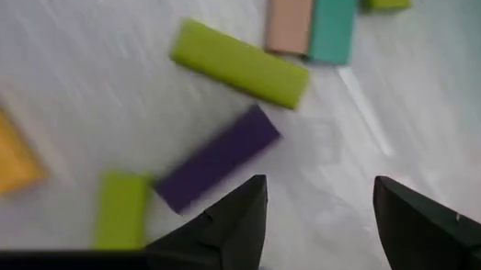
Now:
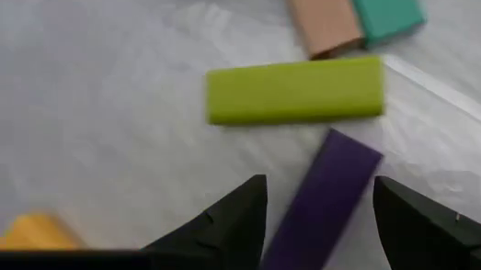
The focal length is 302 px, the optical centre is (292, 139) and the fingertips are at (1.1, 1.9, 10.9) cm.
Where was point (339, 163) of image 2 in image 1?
[252, 129]
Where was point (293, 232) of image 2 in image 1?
[201, 161]
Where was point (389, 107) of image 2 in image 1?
[299, 107]
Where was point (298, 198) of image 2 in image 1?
[215, 141]
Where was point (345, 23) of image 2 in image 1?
[299, 38]
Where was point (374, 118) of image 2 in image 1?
[286, 109]
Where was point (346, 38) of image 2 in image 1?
[294, 49]
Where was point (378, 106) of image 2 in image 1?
[292, 104]
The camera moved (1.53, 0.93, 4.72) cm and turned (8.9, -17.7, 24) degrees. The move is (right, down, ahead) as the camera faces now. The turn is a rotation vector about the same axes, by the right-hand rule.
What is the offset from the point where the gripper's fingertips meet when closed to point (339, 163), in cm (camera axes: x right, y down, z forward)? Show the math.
Same point in image 1: (252, 129)
Lens distortion: small
Without the rotation = (252, 129) rotated by (-8.9, 17.7, -24) degrees = (353, 173)
Shift in x = 353 - 339 = 14 px
Pixels from centre = 353 - 292 = 61 px
Depth = (focal length * move right - pixels from centre * move ahead) / shift = (302 * 1.53 - 61 * 4.72) / 14 = (462.06 - 287.92) / 14 = 174.14 / 14 = 12.4 cm
Right of the camera = (x - centre x) * depth / focal length = (339 - 292) * 12.4 / 302 = 1.9 cm
Down from the camera = (y - centre y) * depth / focal length = (163 - 139) * 12.4 / 302 = 1.0 cm
Offset = (right, down, depth) - fingertips = (1.9, 1.0, 12.4) - (1.1, 1.9, 10.9) = (0.8, -0.9, 1.5) cm
Would closing now pinch that exact spot? no
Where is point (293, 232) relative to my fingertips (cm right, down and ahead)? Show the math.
Same point in image 1: (201, 161)
Lens distortion: small
Without the rotation = (201, 161) rotated by (-8.9, 17.7, -24) degrees = (319, 222)
Shift in x = 319 - 293 = 26 px
Pixels from centre = 319 - 292 = 27 px
Depth = (focal length * move right - pixels from centre * move ahead) / shift = (302 * 1.53 - 27 * 4.72) / 26 = (462.06 - 127.44) / 26 = 334.62 / 26 = 12.9 cm
Right of the camera = (x - centre x) * depth / focal length = (293 - 292) * 12.9 / 302 = 0.0 cm
Down from the camera = (y - centre y) * depth / focal length = (232 - 139) * 12.9 / 302 = 4.0 cm
Offset = (right, down, depth) - fingertips = (0.0, 4.0, 12.9) - (1.1, 1.9, 10.9) = (-1.1, 2.1, 2.0) cm
Would closing now pinch that exact spot? no
